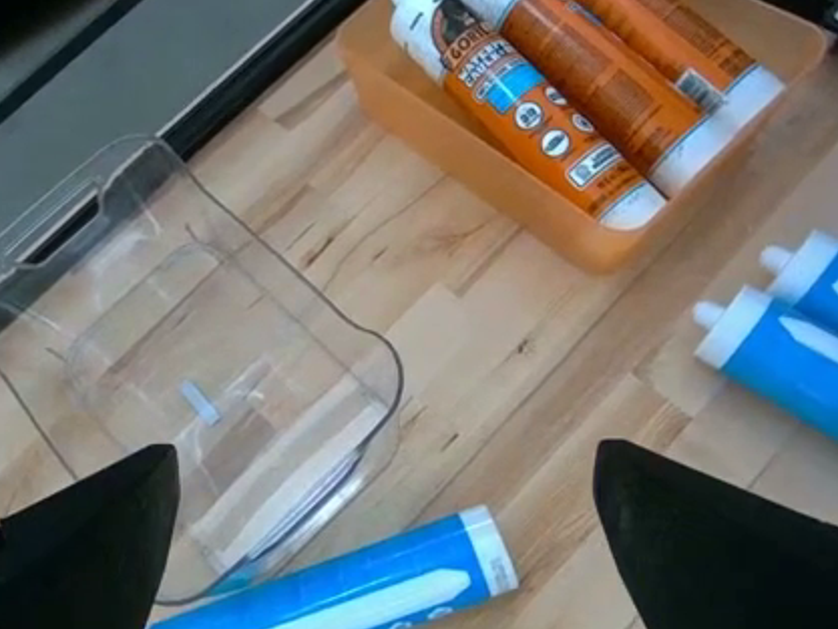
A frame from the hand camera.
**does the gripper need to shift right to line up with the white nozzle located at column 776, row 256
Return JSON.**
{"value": true}

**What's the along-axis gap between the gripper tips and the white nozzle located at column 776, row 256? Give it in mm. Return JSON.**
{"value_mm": 269}

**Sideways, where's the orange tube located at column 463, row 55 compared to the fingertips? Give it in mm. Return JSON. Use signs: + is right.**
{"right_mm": 73}

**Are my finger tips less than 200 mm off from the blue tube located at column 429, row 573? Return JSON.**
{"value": false}

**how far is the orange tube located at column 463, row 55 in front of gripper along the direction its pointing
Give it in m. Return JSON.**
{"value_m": 0.366}

